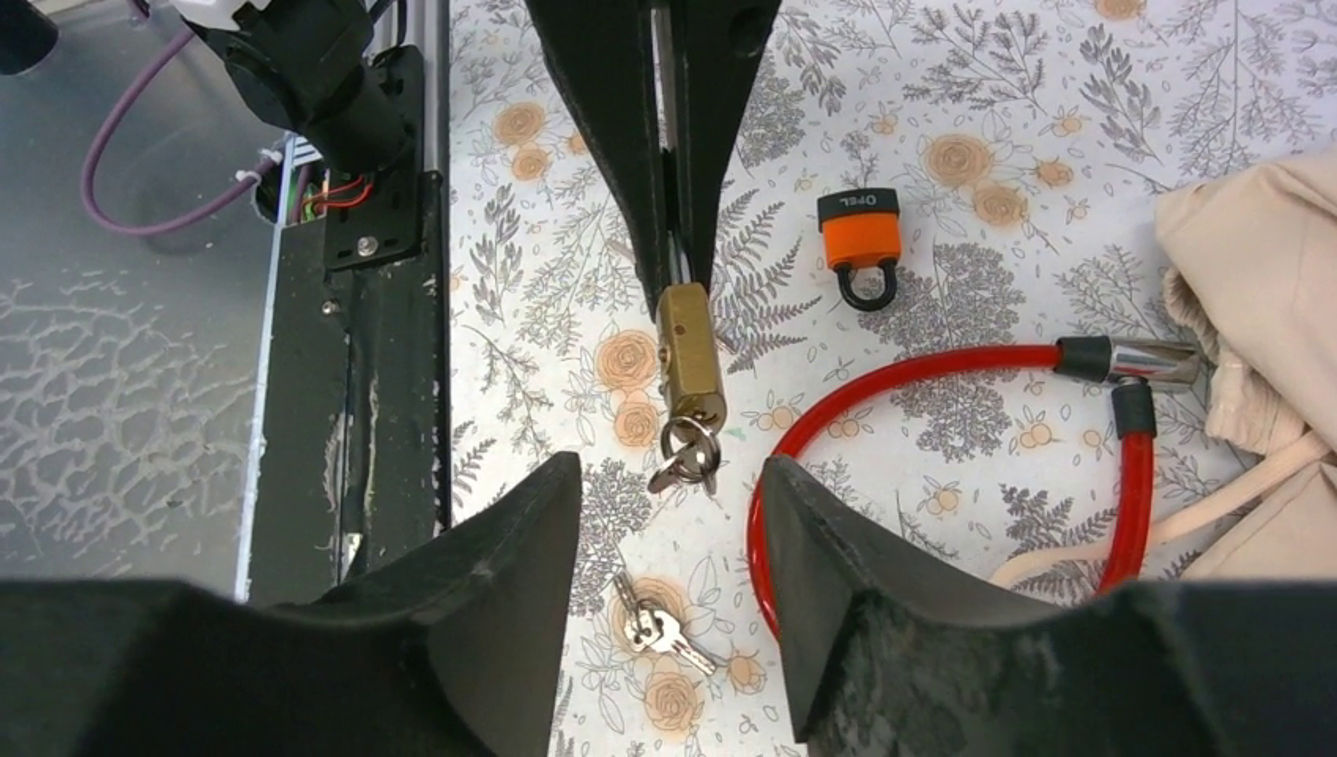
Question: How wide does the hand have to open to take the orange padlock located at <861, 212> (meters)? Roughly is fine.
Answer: approx. 0.04 meters

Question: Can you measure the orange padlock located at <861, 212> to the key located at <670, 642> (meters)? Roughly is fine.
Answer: approx. 0.26 meters

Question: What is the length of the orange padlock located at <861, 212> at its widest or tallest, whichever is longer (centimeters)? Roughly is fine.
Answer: approx. 7 centimeters

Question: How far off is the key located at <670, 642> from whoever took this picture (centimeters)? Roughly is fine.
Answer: approx. 34 centimeters

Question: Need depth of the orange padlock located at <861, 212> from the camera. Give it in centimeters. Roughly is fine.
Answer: approx. 39 centimeters

